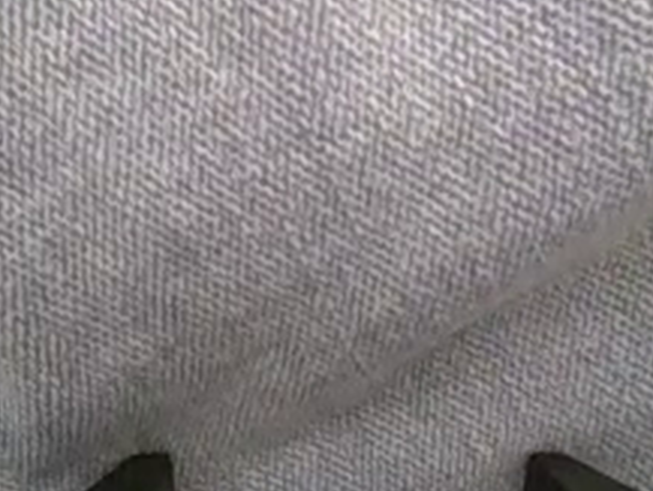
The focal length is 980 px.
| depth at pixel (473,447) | 11 cm |
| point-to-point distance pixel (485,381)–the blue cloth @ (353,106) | 4 cm |
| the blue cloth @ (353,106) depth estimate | 9 cm |
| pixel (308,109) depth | 9 cm |
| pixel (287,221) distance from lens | 10 cm |
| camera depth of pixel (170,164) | 9 cm |
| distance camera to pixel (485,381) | 11 cm |
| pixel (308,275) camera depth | 10 cm |
